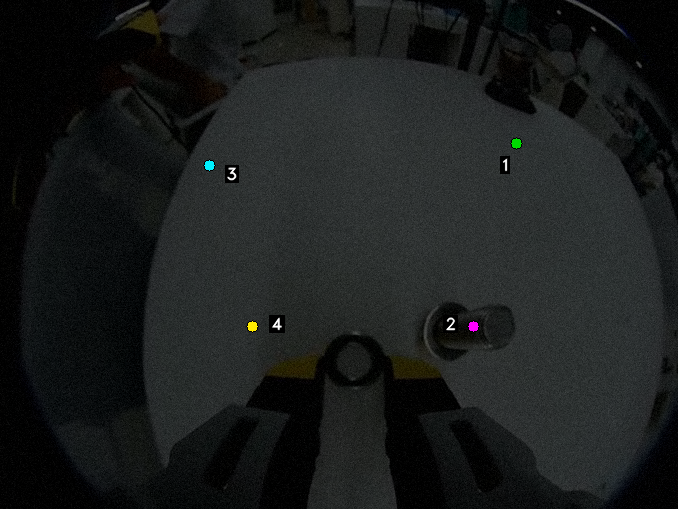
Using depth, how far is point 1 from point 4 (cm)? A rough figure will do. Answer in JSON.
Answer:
{"estimate_cm": 34}
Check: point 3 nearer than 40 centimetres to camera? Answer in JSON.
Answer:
{"estimate": true}
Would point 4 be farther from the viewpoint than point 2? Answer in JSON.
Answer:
{"estimate": true}
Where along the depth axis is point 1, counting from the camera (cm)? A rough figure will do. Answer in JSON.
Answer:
{"estimate_cm": 20}
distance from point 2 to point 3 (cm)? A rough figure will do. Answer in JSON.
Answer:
{"estimate_cm": 26}
